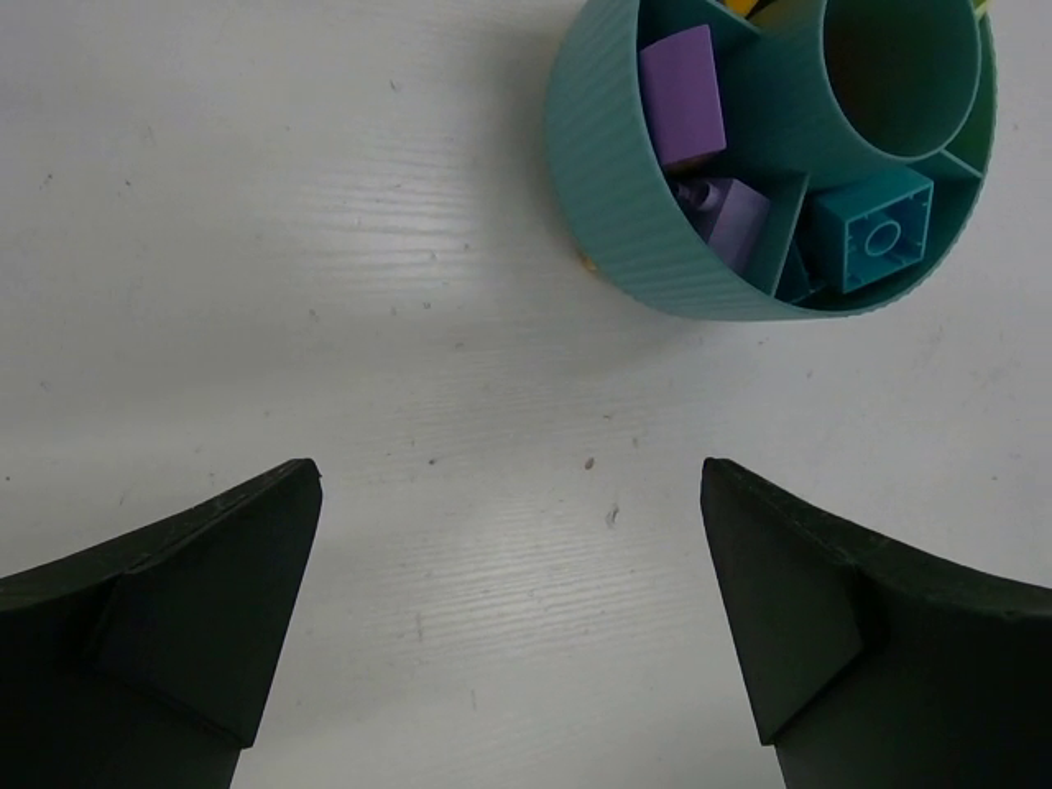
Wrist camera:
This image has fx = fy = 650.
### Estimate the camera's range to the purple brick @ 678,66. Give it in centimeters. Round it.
17 cm

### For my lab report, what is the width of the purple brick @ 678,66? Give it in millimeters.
20 mm

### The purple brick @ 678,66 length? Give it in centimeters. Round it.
3 cm

